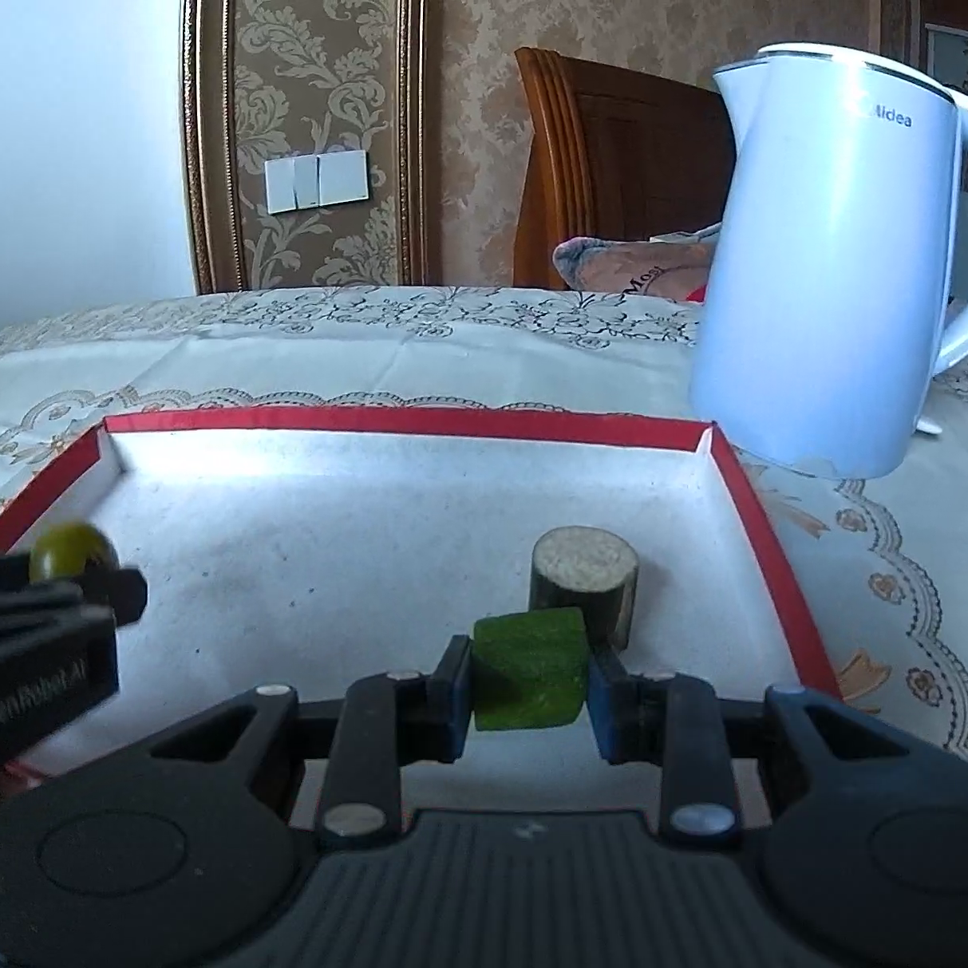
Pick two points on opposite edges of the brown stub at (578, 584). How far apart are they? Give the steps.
Actual span ≈ 3.0 cm
Edges: (530, 578), (636, 593)
Span in the image = √((636 - 530)² + (593 - 578)²) = 107 px
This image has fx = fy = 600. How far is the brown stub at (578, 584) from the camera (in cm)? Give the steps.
Distance from the camera = focal length · actual span / span in the image = 600 · 3.0 / 107 = 16.8 cm
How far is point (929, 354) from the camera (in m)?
0.284
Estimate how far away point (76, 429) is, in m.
0.322
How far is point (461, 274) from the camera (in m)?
1.157
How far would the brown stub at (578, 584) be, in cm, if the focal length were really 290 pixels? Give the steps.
Distance from the camera = focal length · actual span / span in the image = 290 · 3.0 / 107 = 8.1 cm
